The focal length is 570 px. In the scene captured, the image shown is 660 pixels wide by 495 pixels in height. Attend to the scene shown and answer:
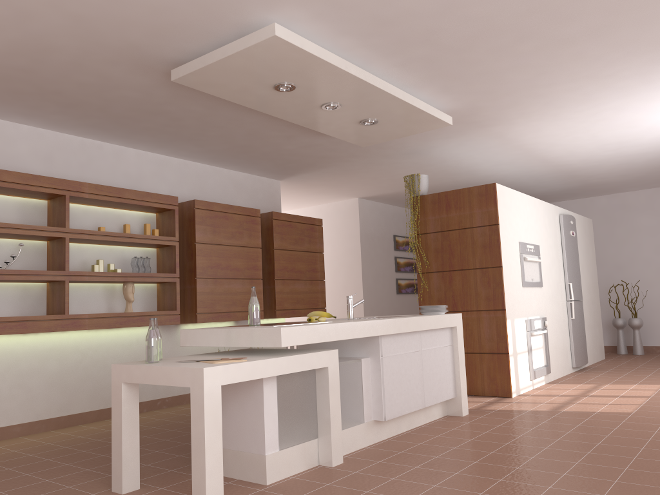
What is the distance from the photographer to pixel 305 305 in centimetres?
673

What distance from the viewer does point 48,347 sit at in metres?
4.68

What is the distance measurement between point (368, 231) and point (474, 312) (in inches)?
132

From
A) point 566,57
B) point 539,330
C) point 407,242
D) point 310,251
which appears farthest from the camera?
point 407,242

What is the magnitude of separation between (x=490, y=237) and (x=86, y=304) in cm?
369

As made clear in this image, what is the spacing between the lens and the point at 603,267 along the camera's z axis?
915cm

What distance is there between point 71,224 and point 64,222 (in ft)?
1.13

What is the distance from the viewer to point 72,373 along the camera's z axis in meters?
4.82

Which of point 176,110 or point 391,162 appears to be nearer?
point 176,110

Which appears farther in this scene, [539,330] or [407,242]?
[407,242]

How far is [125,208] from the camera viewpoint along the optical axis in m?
5.21

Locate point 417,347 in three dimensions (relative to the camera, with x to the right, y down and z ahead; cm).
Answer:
(63, 71, 409)

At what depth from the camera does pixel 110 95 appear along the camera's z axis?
13.6 feet

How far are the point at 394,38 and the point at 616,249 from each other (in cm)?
707

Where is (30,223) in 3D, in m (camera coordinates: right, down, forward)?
(-2.41, -0.19, 4.60)

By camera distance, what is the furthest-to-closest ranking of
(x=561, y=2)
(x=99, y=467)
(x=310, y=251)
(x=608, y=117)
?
(x=310, y=251) → (x=608, y=117) → (x=99, y=467) → (x=561, y=2)

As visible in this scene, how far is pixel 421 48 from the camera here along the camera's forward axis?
363cm

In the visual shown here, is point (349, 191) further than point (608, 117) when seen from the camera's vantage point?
Yes

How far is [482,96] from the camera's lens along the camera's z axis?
4.52 metres

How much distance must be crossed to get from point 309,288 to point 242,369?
4082 mm

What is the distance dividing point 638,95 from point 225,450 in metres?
4.16

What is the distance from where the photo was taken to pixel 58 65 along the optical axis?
364 cm

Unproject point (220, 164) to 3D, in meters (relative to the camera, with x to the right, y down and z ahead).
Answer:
(-1.19, -0.91, 6.22)
